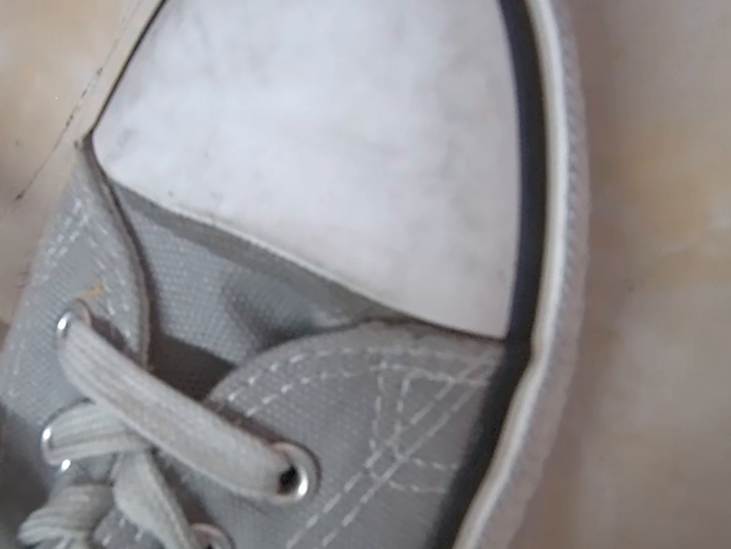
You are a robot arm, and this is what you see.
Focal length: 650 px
Measure the straight-line distance from point column 501, row 74 to point column 337, row 475. Use cm. No need to be exact. Return JSON. -> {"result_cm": 5}
How far does point column 326, row 259 lie from the point of view of this shot (cm)? No need to be exact. Return JSON. -> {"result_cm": 9}
What's the straight distance from point column 326, row 259 over to point column 249, row 114 (cm)? No need to be exact. Return JSON. -> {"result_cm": 2}
